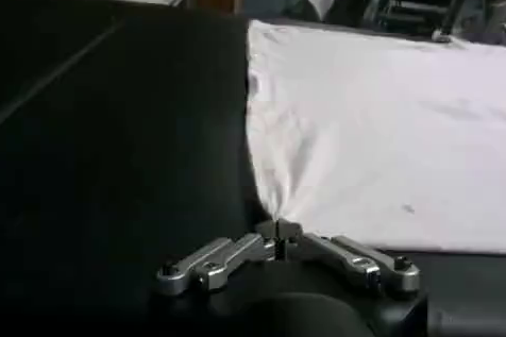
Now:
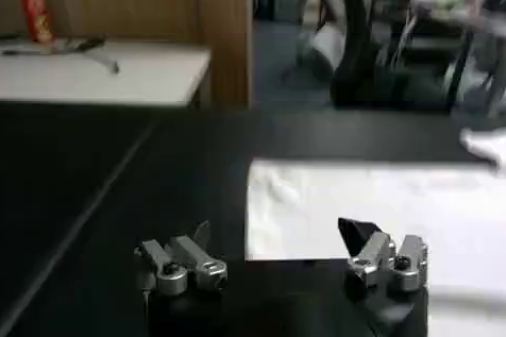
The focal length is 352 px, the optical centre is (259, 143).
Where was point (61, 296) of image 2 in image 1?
[17, 140]
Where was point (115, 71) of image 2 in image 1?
out of view
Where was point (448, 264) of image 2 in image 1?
[443, 147]
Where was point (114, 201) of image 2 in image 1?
[83, 69]
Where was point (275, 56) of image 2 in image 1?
[262, 5]
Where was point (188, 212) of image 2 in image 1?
[168, 85]
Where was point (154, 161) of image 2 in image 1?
[131, 42]
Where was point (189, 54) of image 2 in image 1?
out of view
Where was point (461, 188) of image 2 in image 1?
[457, 92]
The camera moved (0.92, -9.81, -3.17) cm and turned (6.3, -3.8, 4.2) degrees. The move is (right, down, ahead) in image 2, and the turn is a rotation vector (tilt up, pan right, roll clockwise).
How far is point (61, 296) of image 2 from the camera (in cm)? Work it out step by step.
Match in image 1: (17, 140)
Lens distortion: small
Without the rotation = (17, 140) rotated by (-6.3, 3.8, -4.2) degrees = (50, 194)
Shift in y = 194 - 296 = -102 px
Pixels from centre = 194 - 143 = 51 px
Depth = (focal length · move down - pixels from centre · move ahead) / shift = (352 · (-9.81) - 51 · (-3.17)) / (-102) = (-3453.12 - (-161.67)) / (-102) = -3291.45 / (-102) = 32.3 cm
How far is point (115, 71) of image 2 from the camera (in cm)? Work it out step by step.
Match in image 1: out of view, so can't triangulate
Estimated depth ≈ 92.9 cm
